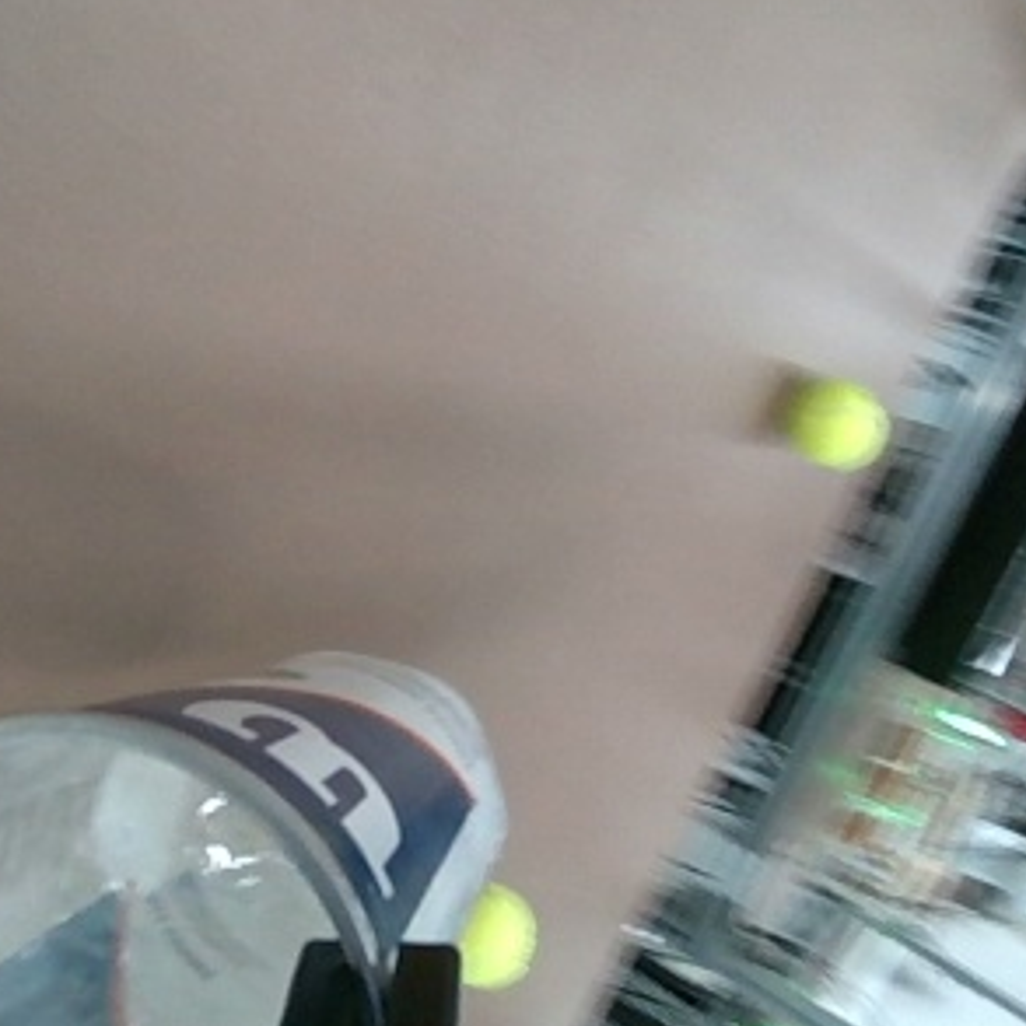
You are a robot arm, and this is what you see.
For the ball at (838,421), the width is 0.079 metres.
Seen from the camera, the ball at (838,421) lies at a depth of 0.960 metres.
